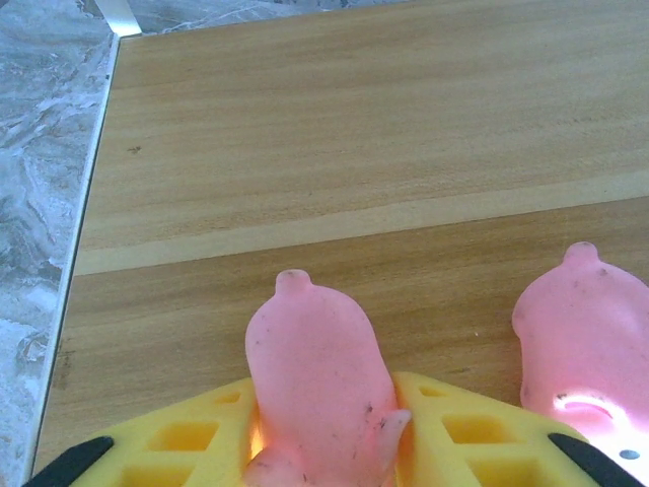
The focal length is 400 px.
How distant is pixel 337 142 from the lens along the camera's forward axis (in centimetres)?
14.0

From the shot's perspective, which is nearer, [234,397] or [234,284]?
[234,397]

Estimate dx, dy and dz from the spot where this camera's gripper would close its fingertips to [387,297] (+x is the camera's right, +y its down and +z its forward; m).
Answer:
(0.016, -0.020, 0.018)

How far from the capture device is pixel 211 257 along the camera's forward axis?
12.0cm

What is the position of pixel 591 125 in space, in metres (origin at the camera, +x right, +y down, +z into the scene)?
(0.093, -0.042, 0.137)

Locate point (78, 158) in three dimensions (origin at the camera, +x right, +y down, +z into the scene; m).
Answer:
(-0.227, -0.078, 0.360)

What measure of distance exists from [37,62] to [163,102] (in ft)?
1.32

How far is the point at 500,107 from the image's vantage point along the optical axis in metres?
0.14

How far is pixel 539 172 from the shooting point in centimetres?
12.9

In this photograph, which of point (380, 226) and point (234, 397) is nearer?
point (234, 397)

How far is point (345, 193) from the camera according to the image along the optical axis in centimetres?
12.9

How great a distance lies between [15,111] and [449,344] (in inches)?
18.87

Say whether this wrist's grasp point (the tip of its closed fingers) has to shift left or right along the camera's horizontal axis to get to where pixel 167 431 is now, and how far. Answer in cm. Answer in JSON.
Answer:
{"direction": "left", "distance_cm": 2.9}

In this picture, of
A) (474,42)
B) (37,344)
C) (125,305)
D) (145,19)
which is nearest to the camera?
(125,305)

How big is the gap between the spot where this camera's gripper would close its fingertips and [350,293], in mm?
29

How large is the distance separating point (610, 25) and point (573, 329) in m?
0.15

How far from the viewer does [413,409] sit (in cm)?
7.3

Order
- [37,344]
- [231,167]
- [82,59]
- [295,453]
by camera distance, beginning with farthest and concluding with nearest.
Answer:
[82,59], [37,344], [231,167], [295,453]

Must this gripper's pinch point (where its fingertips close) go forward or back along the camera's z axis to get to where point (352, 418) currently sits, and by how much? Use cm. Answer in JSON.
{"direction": "back", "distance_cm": 2.4}

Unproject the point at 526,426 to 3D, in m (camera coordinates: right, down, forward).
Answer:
(0.033, 0.030, 0.065)

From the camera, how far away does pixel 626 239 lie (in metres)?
0.12

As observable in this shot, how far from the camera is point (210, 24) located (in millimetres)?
449

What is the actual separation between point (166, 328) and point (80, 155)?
1.071 ft

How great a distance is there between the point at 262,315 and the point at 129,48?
0.15 meters

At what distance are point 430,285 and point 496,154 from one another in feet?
0.18

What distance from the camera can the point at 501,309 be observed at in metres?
0.11

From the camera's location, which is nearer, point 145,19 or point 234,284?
point 234,284
